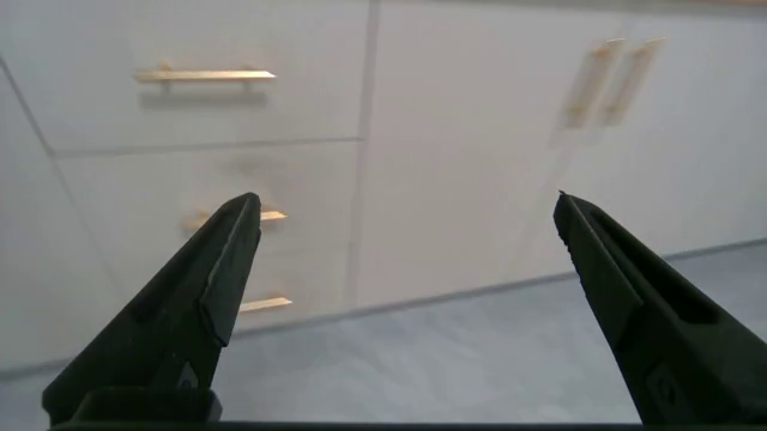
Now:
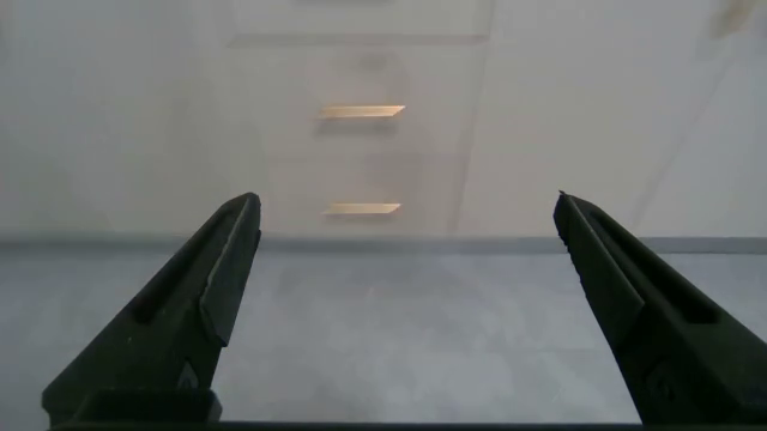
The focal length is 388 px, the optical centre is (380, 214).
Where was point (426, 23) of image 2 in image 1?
[301, 130]
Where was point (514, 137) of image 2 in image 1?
[401, 219]
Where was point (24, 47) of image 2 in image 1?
out of view
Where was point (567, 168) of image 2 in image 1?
[451, 237]
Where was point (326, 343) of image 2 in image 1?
out of view
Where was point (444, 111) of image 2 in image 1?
[329, 207]
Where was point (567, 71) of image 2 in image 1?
[444, 161]
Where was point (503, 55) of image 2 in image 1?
[384, 153]
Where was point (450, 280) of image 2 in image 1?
[352, 355]
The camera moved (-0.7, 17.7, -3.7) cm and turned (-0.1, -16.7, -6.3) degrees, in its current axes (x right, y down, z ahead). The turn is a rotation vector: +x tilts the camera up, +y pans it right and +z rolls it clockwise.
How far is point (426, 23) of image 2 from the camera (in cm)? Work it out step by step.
Same point in image 1: (301, 130)
Lens distortion: small
With the camera's turn undone = (301, 130) rotated by (0.1, 16.7, 6.3) degrees = (425, 129)
Parallax in y = 129 - 23 = 106 px
Pixels from centre = 129 - 214 = -85 px
Depth = (focal length * move down - pixels from centre * move ahead) / parallax = (388 * 17.7 - (-85) * (-3.7)) / 106 = (6867.6 - 314.5) / 106 = 6553.1 / 106 = 61.8 cm
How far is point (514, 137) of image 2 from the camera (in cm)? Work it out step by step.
Same point in image 1: (401, 219)
Lens distortion: small
With the camera's turn undone = (401, 219) rotated by (0.1, 16.7, 6.3) degrees = (519, 228)
Parallax in y = 228 - 137 = 91 px
Pixels from centre = 228 - 214 = 14 px
Depth = (focal length * move down - pixels from centre * move ahead) / parallax = (388 * 17.7 - 14 * (-3.7)) / 91 = (6867.6 - (-51.8)) / 91 = 6919.4 / 91 = 76.0 cm
